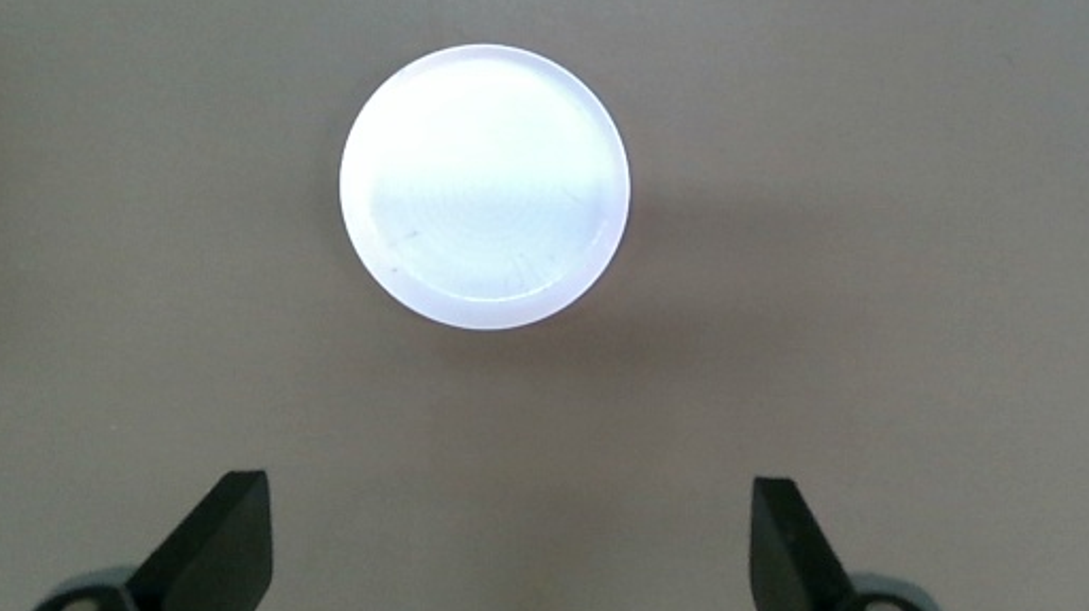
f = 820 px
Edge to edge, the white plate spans 18.4 centimetres.
